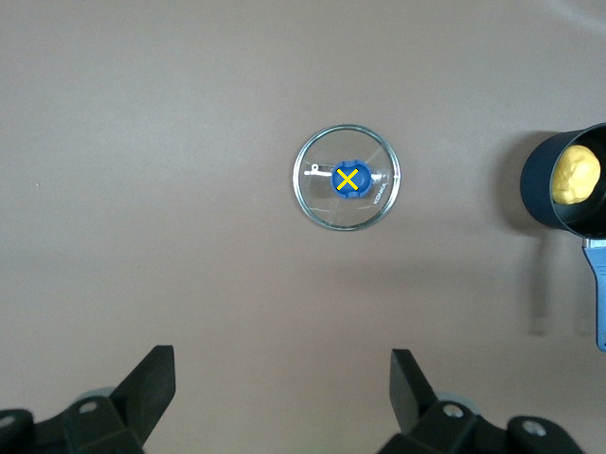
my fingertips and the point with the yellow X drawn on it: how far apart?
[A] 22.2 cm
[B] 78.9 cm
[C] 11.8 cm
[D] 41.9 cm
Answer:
D
